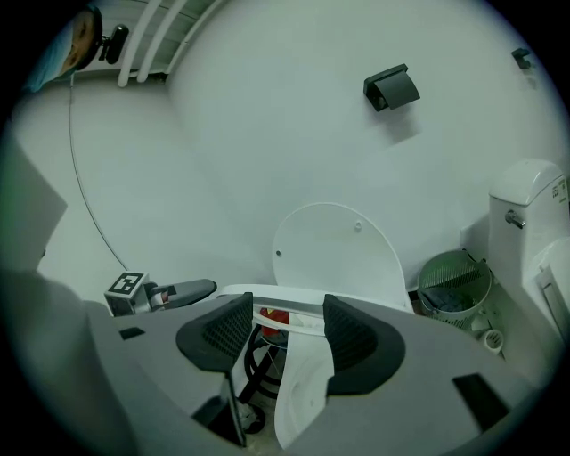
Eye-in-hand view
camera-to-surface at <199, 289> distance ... 18.7cm
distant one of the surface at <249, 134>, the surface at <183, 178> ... The surface at <183, 178>
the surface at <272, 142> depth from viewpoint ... 60.5cm
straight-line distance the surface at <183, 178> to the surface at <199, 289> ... 90.0cm
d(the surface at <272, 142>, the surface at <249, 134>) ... 15.2cm
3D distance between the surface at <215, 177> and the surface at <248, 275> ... 74.7cm
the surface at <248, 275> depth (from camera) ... 92.3cm
